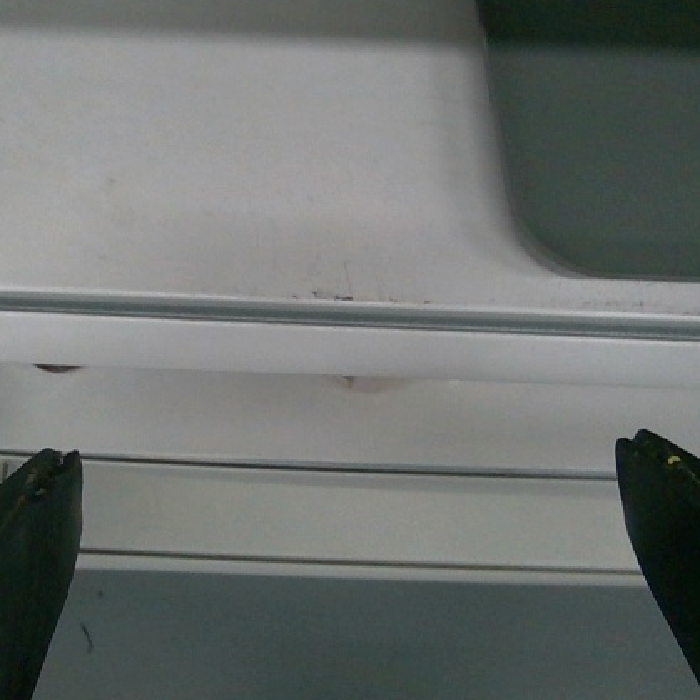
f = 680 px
What's the forward offset of the tray located at (x=652, y=97) from the fingertips along the tool axis? Answer in cm. Tell me briefly.

Looks like 21.5cm.

How far laterally do the gripper fingers have to travel to be aligned with the tray located at (x=652, y=97)? Answer in cm. Tell me briefly.

14.6cm right.

Need the vertical delta between the gripper's pointing axis and the tray located at (x=652, y=97) in tool coordinates. Answer in cm. Tell me briefly.

0.5cm up in the wrist view.

